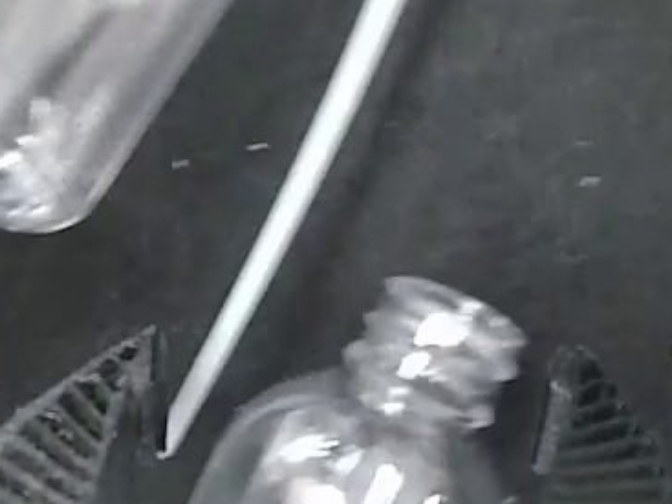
Question: Depth of point [363, 279] from the viewer? Tell me briefly.
Answer: Approximately 13.6 centimetres.

Question: Depth of point [649, 68] from the viewer? Tell me briefly.
Answer: Approximately 12.7 centimetres.

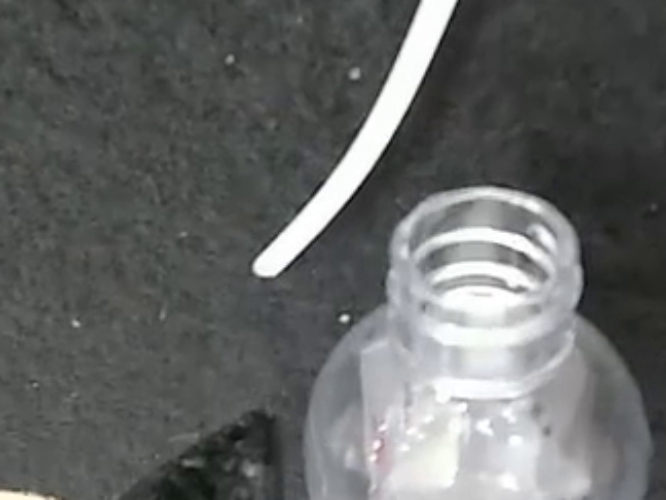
Question: Depth of point [523, 27] from the viewer? Tell me briefly.
Answer: Approximately 10.1 centimetres.

Question: Depth of point [286, 426] from the viewer? Tell me briefly.
Answer: Approximately 15.6 centimetres.

